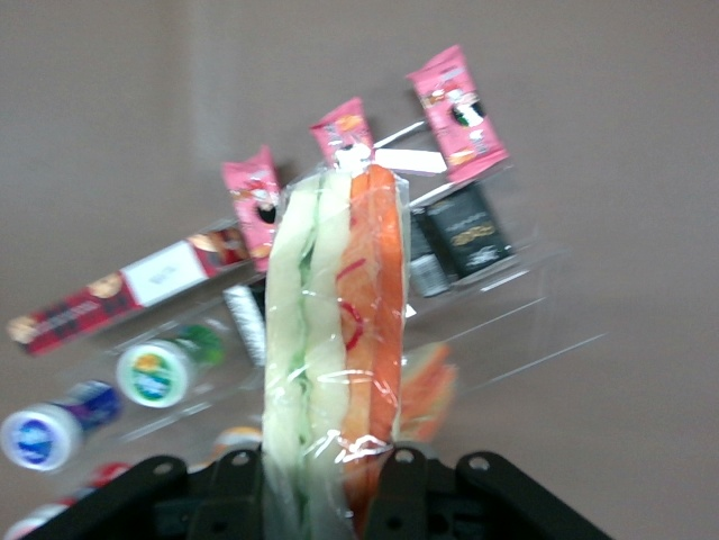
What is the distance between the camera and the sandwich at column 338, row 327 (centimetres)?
I'd say 12.2 centimetres.

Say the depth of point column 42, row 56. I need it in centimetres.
Approximately 52.7 centimetres.

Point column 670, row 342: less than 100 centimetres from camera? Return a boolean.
True

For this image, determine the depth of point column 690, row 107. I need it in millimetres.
That's 451 millimetres.

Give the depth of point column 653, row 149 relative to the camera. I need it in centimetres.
Approximately 45.9 centimetres.

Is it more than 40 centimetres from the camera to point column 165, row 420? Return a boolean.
True

